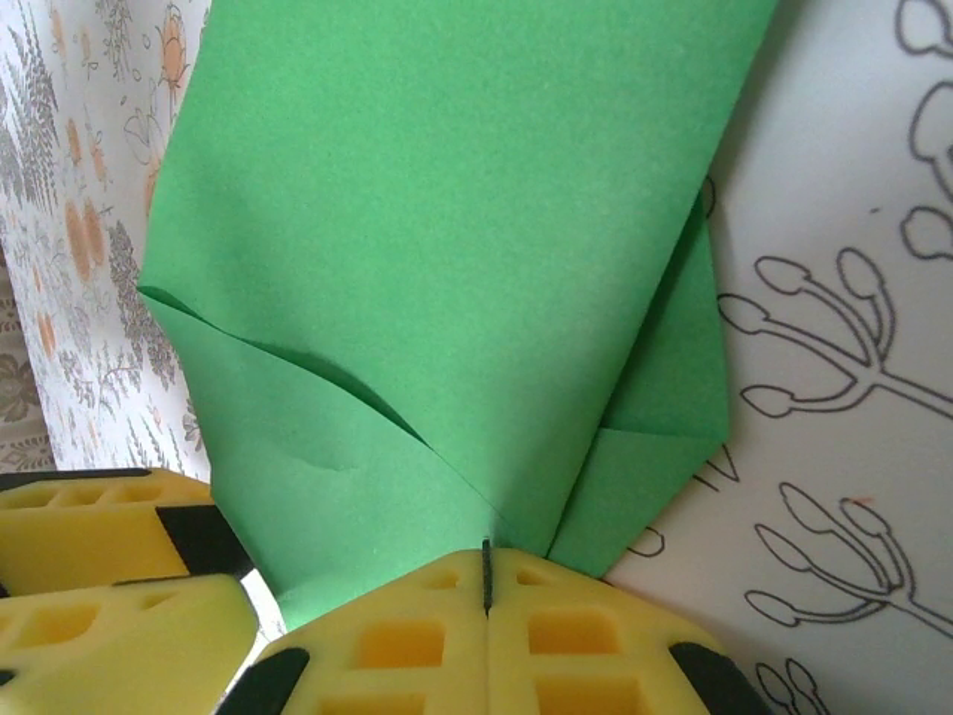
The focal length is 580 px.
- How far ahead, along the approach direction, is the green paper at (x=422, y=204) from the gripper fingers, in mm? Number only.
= 13
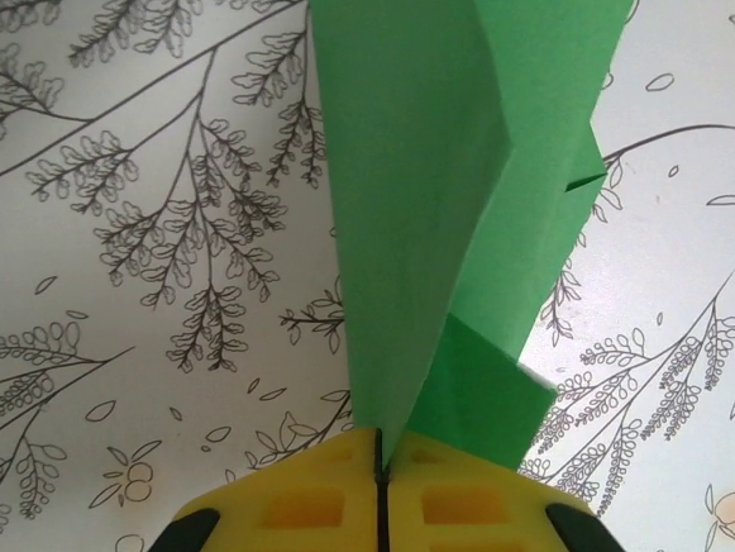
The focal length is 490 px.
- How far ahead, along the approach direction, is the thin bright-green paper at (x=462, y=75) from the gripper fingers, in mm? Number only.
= 32
